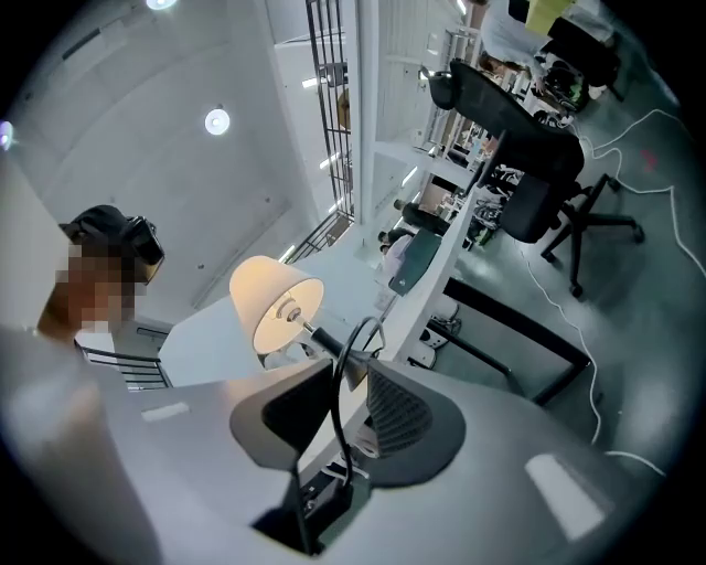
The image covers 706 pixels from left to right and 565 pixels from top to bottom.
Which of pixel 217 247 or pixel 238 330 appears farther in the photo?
pixel 217 247

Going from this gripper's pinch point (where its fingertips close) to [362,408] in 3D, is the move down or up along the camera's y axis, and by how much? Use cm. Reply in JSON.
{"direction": "down", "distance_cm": 9.3}

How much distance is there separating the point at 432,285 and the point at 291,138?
5.13 meters

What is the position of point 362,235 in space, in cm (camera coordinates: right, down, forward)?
(41.9, -135.9, 512.3)

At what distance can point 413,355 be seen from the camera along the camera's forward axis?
5.107 ft

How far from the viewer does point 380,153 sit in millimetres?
2847

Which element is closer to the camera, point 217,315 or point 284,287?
point 284,287

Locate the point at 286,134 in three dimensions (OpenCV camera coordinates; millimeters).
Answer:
(-1608, -3725, 3348)

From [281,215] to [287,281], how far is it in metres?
6.87

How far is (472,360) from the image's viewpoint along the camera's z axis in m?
1.00

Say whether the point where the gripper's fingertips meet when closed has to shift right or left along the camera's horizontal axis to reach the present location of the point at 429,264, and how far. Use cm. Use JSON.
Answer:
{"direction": "right", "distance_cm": 23.8}

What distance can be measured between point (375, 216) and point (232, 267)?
17.706 ft

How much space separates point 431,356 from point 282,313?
1.72 meters

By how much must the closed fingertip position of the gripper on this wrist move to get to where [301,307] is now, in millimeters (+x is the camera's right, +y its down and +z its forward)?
(-116, 21, 316)

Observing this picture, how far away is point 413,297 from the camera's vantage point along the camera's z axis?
1.263 feet

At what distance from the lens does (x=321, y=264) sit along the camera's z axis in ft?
8.60

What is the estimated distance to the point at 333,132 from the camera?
9.265 ft

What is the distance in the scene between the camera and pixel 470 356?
1045mm

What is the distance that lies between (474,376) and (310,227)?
766.0 centimetres

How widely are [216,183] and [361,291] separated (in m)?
4.78

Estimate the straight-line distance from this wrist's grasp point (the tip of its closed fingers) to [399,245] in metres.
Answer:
0.49

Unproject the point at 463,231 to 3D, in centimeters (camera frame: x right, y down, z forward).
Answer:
(21.5, -9.0, 27.1)

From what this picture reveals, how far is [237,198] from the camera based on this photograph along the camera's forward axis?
4.23 m

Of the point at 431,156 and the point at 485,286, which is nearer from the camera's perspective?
the point at 485,286

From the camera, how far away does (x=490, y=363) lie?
2.010 feet

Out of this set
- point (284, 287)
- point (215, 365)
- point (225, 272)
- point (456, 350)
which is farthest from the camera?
point (225, 272)

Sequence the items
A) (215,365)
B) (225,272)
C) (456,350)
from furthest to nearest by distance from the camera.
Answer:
(225,272) > (215,365) > (456,350)
